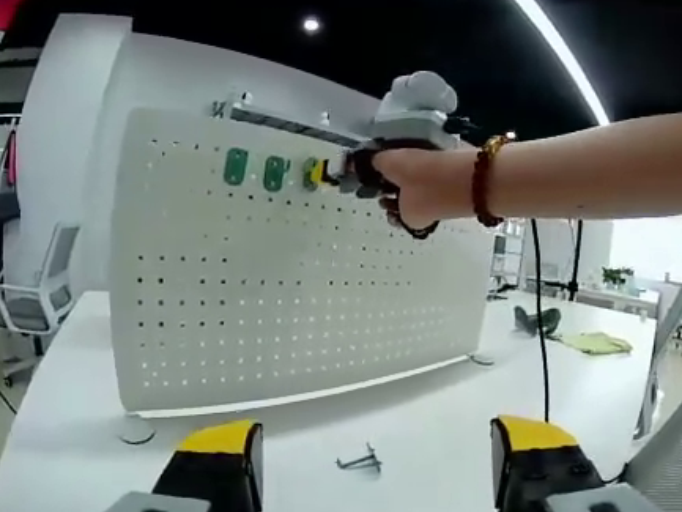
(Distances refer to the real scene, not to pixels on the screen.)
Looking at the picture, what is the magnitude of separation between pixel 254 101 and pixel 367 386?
9.328 feet

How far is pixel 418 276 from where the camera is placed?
1.862 ft

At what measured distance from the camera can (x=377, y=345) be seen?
0.535 metres

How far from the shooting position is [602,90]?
2.534 meters

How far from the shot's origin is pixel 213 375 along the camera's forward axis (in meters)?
0.387

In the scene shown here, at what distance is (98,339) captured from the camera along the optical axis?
525 millimetres

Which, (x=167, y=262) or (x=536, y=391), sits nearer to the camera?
(x=167, y=262)

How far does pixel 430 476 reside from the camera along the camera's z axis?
0.980 feet

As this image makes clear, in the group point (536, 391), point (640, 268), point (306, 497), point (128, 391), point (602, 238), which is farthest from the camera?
point (602, 238)

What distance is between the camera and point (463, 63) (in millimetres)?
2915

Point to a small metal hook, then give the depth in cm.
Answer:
[364,460], 32.4 cm

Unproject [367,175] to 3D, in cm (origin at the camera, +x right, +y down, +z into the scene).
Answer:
(2.6, -8.0, 32.4)

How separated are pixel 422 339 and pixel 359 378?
0.496 feet

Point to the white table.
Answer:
(63, 418)

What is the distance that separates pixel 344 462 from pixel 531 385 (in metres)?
0.431

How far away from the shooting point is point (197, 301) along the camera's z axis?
0.369 meters

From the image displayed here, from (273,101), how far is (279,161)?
110.49 inches

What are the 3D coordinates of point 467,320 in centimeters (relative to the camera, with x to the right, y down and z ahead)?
(27.1, 14.0, 67.5)

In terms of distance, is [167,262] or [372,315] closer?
[167,262]
